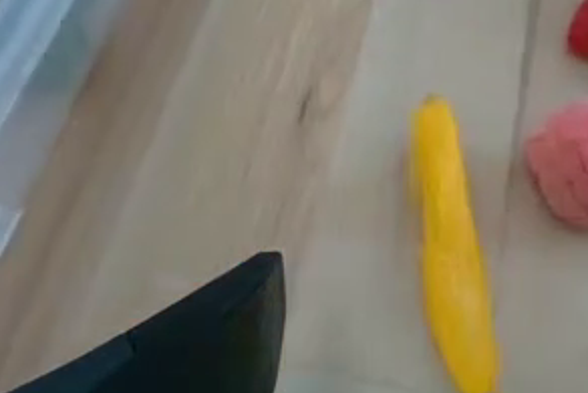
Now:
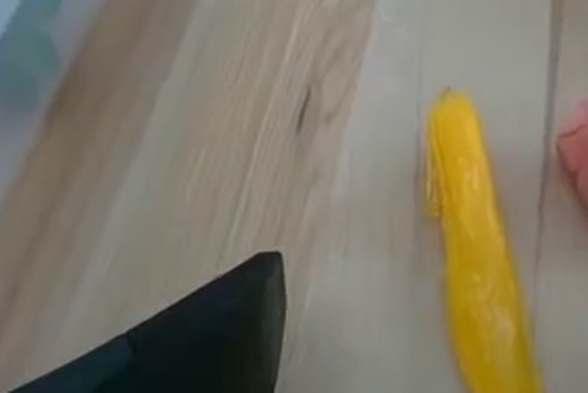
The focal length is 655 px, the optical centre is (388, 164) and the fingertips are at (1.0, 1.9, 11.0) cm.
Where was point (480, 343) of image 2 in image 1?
[450, 315]
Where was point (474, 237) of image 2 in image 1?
[449, 225]
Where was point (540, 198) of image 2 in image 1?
[507, 194]
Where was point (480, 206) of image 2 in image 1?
[455, 199]
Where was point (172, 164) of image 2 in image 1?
[187, 146]
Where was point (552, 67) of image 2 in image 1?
[524, 77]
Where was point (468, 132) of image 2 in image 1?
[447, 134]
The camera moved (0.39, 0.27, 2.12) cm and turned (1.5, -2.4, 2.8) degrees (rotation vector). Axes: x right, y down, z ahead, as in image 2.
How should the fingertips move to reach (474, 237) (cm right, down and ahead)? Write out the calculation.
Match in image 1: (449, 225)
Lens distortion: small
Corrected for the turn = (449, 225) rotated by (-1.5, 2.4, -2.8) degrees = (480, 239)
Parallax in x = 480 - 474 = 6 px, too small to triangulate
Depth ≈ 12.2 cm
Right of the camera = (x - centre x) * depth / focal length = (474 - 388) * 12.2 / 655 = 1.6 cm
Down from the camera = (y - centre y) * depth / focal length = (237 - 164) * 12.2 / 655 = 1.4 cm
From the fingertips = (right, down, depth) - fingertips = (1.6, 1.4, 12.2) - (1.0, 1.9, 11.0) = (0.6, -0.5, 1.2) cm
Is that point where the fingertips would close? maybe
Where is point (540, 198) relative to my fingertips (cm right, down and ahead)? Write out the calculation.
Match in image 1: (507, 194)
Lens distortion: small
Corrected for the turn = (507, 194) rotated by (-1.5, 2.4, -2.8) degrees = (538, 205)
Parallax in y = 205 - 198 = 7 px, too small to triangulate
Depth ≈ 13.8 cm
Right of the camera = (x - centre x) * depth / focal length = (540 - 388) * 13.8 / 655 = 3.2 cm
Down from the camera = (y - centre y) * depth / focal length = (198 - 164) * 13.8 / 655 = 0.7 cm
From the fingertips = (right, down, depth) - fingertips = (3.2, 0.7, 13.8) - (1.0, 1.9, 11.0) = (2.2, -1.2, 2.8) cm
Is that point where the fingertips would close? no
